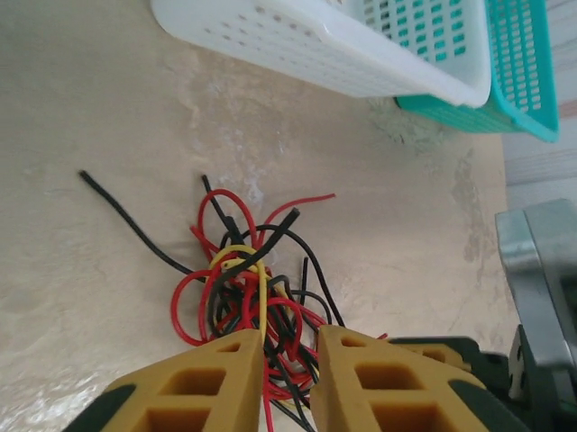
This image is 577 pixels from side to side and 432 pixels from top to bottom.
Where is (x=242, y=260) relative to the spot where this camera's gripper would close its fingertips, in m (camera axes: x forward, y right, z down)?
(0.082, -0.022, -0.011)

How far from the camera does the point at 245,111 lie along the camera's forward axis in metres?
0.240

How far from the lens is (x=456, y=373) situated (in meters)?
0.066

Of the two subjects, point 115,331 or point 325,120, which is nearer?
point 115,331

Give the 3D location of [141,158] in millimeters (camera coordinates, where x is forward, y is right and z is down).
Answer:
(189, -78, -30)

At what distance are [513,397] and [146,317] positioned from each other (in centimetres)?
16.8

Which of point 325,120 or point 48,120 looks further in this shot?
point 325,120

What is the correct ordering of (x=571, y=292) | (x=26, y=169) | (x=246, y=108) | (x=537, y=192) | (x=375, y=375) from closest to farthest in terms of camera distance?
(x=375, y=375)
(x=571, y=292)
(x=26, y=169)
(x=246, y=108)
(x=537, y=192)

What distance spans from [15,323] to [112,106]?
0.110 meters

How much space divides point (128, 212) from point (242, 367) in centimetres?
13.6

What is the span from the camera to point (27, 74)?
0.157 meters

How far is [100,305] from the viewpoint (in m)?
0.169

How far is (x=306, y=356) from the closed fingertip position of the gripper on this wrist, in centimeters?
11.3

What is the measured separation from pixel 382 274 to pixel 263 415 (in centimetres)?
16.8

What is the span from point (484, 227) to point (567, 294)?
493 millimetres

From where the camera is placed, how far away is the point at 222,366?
0.071m

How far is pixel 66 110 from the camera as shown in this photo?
16.6cm

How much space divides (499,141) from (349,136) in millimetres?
448

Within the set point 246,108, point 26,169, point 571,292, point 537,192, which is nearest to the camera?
point 571,292

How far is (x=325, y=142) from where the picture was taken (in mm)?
295

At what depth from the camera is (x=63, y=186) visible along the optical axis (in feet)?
0.535

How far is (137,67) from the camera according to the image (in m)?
0.192

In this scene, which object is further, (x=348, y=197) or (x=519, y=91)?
(x=519, y=91)

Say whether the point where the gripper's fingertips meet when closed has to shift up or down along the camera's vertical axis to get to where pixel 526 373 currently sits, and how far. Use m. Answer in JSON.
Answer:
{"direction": "down", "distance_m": 0.025}

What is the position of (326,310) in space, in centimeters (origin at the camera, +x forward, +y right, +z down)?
(26.5, 3.2, 7.3)

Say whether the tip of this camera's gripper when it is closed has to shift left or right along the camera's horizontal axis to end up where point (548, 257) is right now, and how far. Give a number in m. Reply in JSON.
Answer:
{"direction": "right", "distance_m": 0.071}

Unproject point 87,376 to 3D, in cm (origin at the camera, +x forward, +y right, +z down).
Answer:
(16.3, -9.2, 7.6)
